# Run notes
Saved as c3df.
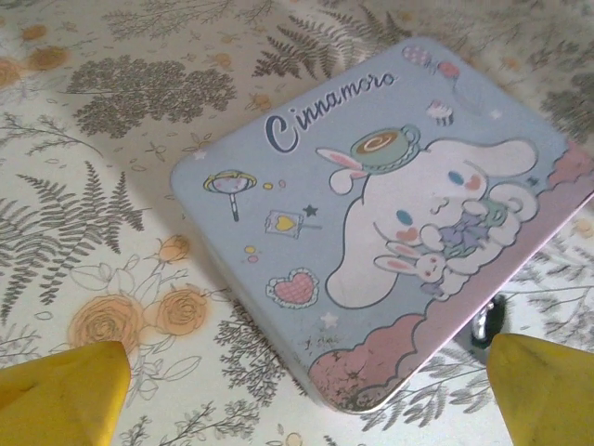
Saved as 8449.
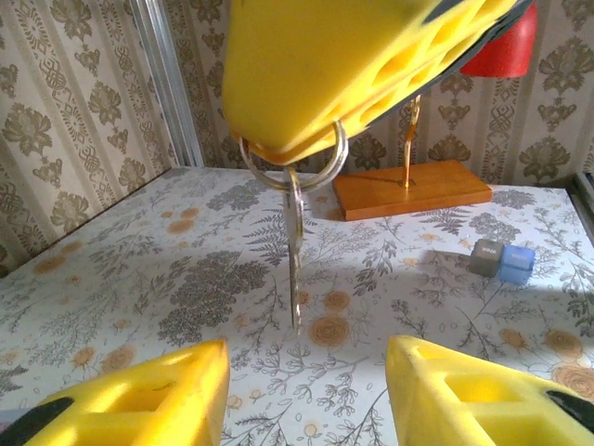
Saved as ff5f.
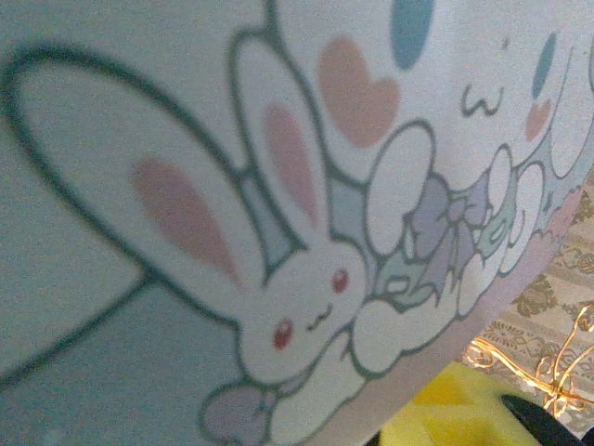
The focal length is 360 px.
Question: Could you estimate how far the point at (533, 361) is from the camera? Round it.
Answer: Roughly 0.52 metres.

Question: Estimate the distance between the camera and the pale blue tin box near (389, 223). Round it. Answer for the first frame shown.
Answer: About 0.15 metres from the camera.

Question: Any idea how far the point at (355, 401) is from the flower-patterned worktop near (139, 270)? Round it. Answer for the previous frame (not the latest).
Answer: Approximately 0.32 metres.

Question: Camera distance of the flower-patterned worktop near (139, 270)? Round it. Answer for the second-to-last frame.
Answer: Somewhere near 0.46 metres.

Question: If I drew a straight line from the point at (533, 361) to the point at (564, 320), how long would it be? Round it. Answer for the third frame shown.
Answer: Estimated: 0.08 metres.

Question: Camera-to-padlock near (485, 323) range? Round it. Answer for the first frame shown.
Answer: Maybe 0.18 metres.

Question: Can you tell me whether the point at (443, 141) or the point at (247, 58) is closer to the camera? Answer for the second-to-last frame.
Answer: The point at (247, 58), it seems.

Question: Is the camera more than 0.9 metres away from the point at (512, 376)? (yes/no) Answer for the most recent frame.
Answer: no

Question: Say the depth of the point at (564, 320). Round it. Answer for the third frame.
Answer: 0.51 metres.

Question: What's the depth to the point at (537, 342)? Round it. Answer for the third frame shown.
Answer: It's roughly 0.52 metres from the lens.

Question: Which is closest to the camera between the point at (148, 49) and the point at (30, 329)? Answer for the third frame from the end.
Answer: The point at (30, 329), it seems.

